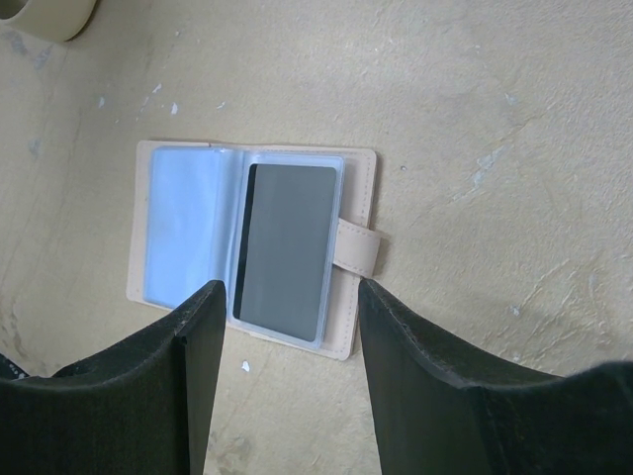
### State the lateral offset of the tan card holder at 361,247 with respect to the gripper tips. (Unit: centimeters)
3 cm to the right

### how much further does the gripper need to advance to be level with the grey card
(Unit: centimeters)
6 cm

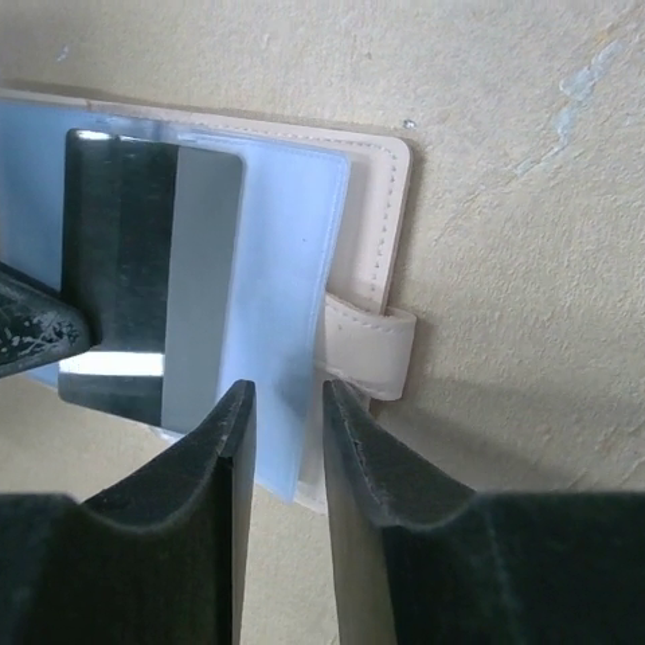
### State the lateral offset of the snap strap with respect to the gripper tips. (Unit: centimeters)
2 cm to the right

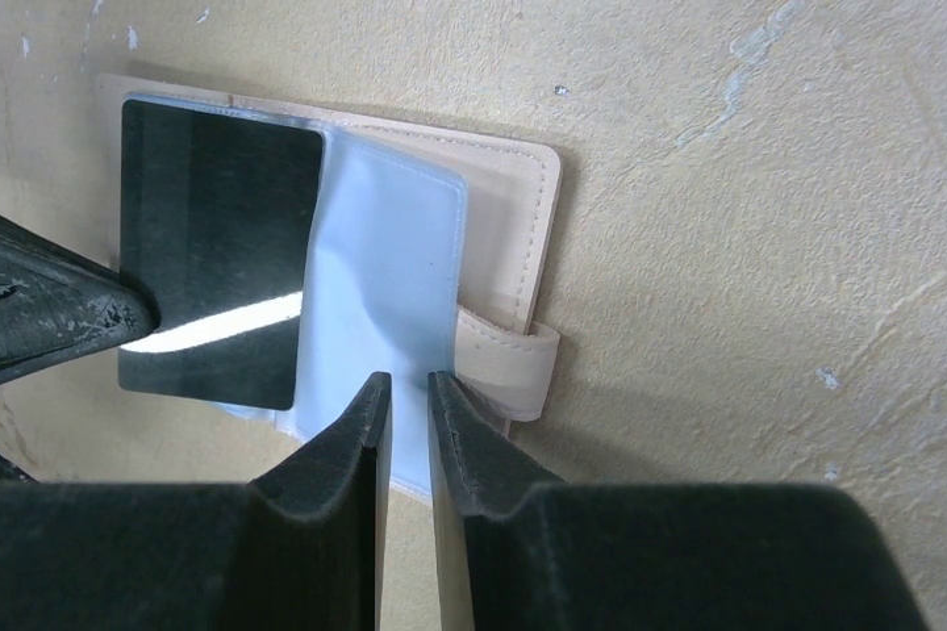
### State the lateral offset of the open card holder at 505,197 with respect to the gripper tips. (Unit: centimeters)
2 cm to the right

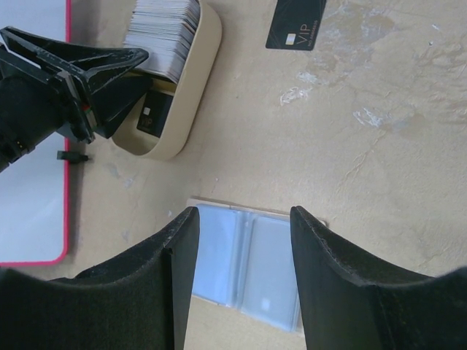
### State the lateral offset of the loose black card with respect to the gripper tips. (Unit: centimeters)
5 cm to the right

